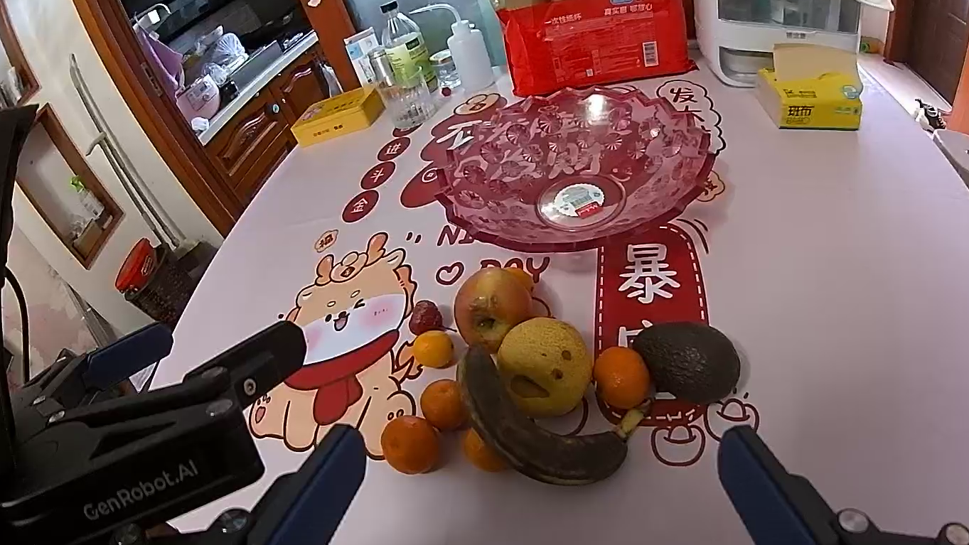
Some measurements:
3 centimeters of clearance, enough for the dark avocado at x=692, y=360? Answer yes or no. no
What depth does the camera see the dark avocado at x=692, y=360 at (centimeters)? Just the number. 27.6
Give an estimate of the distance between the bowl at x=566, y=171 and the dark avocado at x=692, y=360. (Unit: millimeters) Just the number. 305
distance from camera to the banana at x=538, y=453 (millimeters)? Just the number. 259
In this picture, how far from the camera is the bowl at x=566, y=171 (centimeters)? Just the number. 49.9
